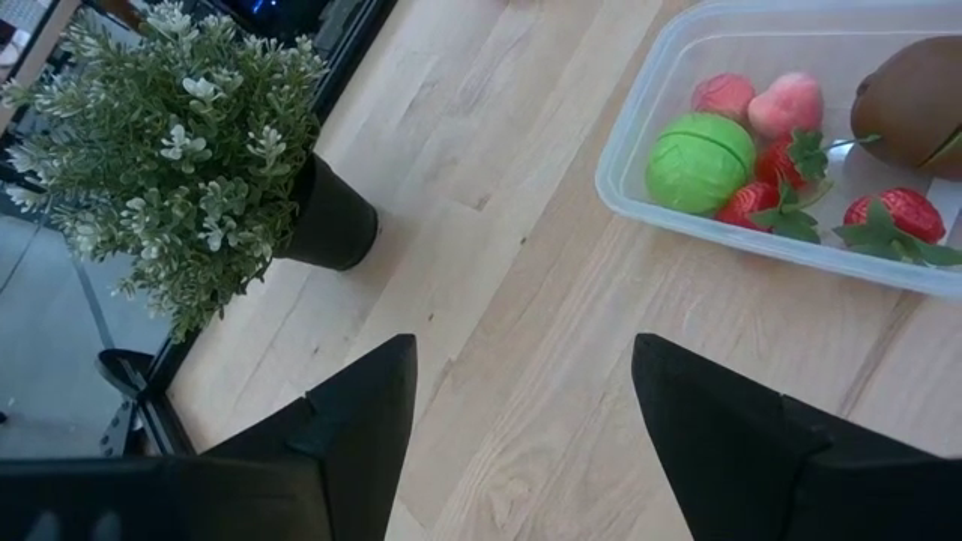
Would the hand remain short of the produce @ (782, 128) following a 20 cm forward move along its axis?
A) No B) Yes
A)
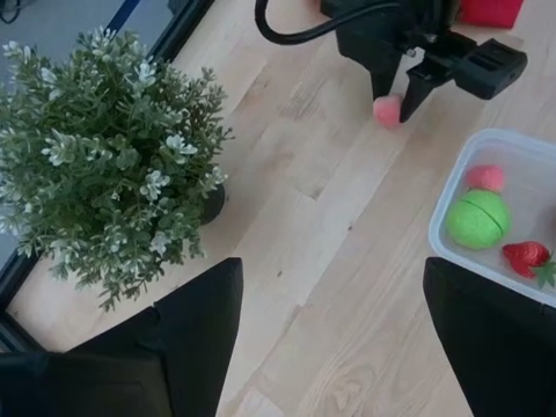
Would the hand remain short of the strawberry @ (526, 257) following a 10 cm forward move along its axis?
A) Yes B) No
A)
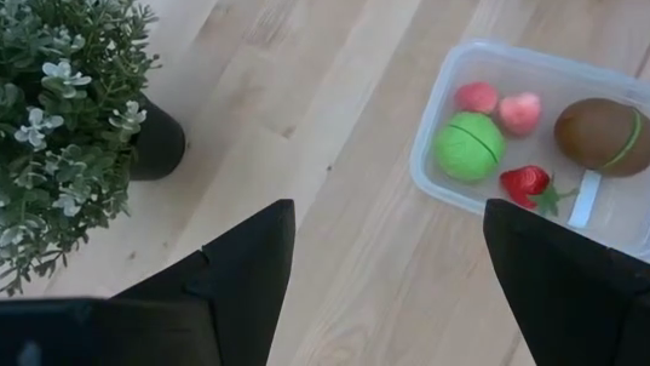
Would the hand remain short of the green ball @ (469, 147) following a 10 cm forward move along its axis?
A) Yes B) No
A)
